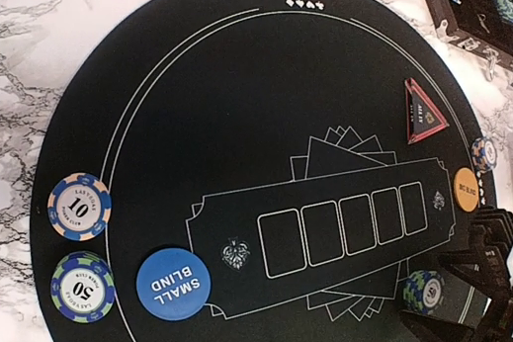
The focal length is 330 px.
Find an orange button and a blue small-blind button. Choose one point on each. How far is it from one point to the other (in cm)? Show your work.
Orange button: at (467, 189), depth ≈ 30.5 cm
Blue small-blind button: at (173, 284), depth ≈ 21.0 cm
Gap across the image ≈ 30.7 cm
Depth gap = 30.5 − 21.0 = 9.5 cm
Distance = √(gap across the image² + depth gap²) = √(30.7² + 9.5²) = 32.1 cm
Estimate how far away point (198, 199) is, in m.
0.22
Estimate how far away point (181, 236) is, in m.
0.22
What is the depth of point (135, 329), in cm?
20.4
